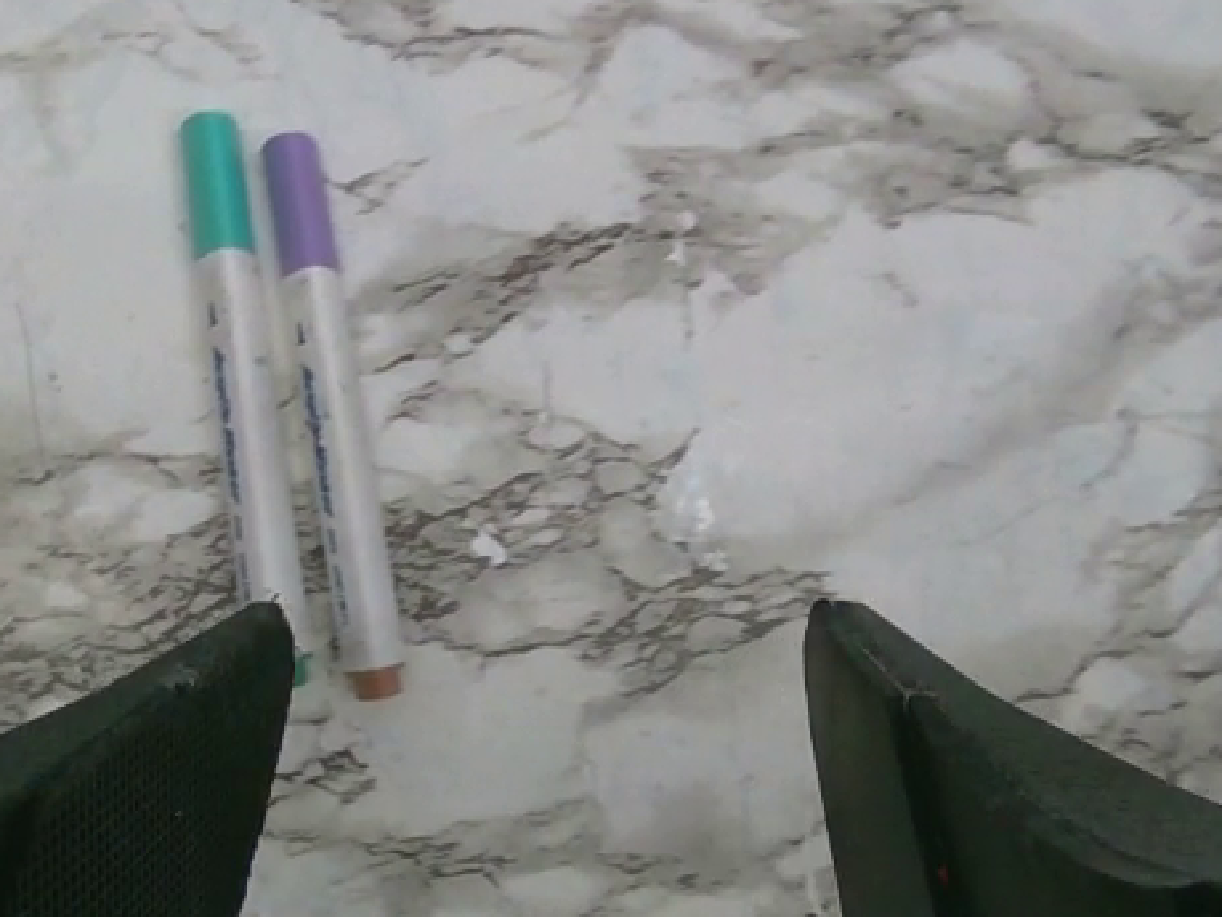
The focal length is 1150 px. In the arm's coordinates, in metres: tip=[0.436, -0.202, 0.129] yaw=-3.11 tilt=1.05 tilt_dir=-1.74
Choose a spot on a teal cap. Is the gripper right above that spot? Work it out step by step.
Teal cap: at (216, 182)
Going straight down, the gripper lands at: (405, 637)
Offset right in the image ≈ -0.044 m
Offset up in the image ≈ 0.095 m
Image right, in the arm's axes = (cos(yaw), sin(yaw)) = (cos(-3.11), sin(-3.11)) = (-1.000, -0.032)
Image up, in the arm's axes = (-sin(yaw), cos(yaw)) = (0.032, -1.000)
Move = offset right × image right + offset up × image up = -0.044 × (-1.000, -0.032) + 0.095 × (0.032, -1.000) = (0.047, -0.094) m
Goal = tip + move = (0.436, -0.202) + (0.047, -0.094) = (0.483, -0.296) m
Length of the move = √(0.047² + (-0.094)²) = 0.105 m
Lined up (within 0.02 m)? 0.105 ≥ 0.02, so no
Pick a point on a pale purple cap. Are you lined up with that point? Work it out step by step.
Pale purple cap: at (301, 200)
Going straight down, the gripper lands at: (405, 637)
Offset right in the image ≈ -0.026 m
Offset up in the image ≈ 0.094 m
Image right, in the arm's axes = (cos(yaw), sin(yaw)) = (cos(-3.11), sin(-3.11)) = (-1.000, -0.032)
Image up, in the arm's axes = (-sin(yaw), cos(yaw)) = (0.032, -1.000)
Move = offset right × image right + offset up × image up = -0.026 × (-1.000, -0.032) + 0.094 × (0.032, -1.000) = (0.029, -0.093) m
Goal = tip + move = (0.436, -0.202) + (0.029, -0.093) = (0.465, -0.295) m
Length of the move = √(0.029² + (-0.093)²) = 0.097 m
Lined up (within 0.02 m)? 0.097 ≥ 0.02, so no
